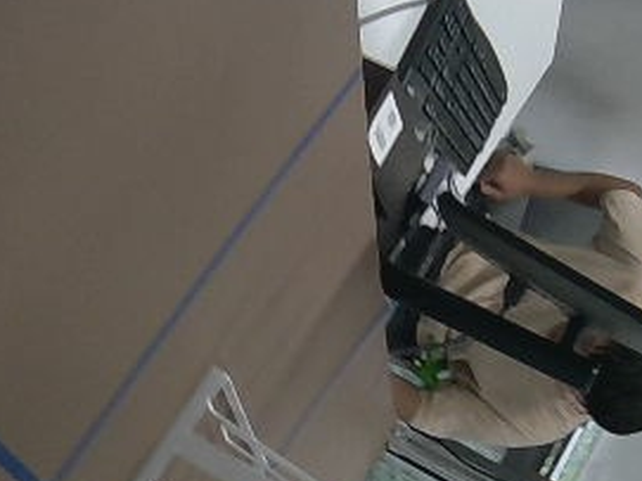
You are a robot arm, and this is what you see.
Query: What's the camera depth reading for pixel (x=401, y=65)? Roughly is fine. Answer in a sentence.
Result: The range from the camera to pixel (x=401, y=65) is 124 centimeters.
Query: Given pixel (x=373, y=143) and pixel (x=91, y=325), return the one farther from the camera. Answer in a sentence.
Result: Of pixel (x=373, y=143) and pixel (x=91, y=325), the more distant from the viewpoint is pixel (x=373, y=143).
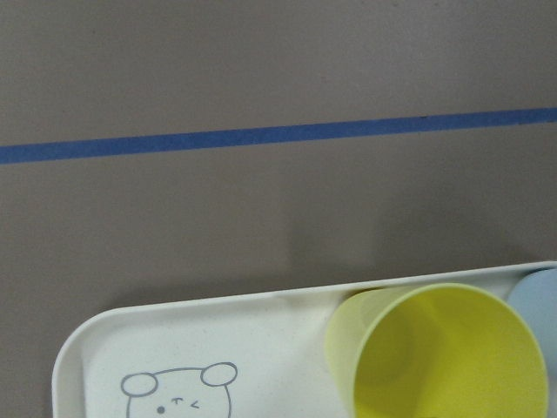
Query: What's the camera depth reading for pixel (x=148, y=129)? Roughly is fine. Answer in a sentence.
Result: The range from the camera to pixel (x=148, y=129) is 23 centimeters.
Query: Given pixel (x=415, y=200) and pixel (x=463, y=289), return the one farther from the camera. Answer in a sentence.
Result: Of pixel (x=415, y=200) and pixel (x=463, y=289), the more distant from the viewpoint is pixel (x=415, y=200).
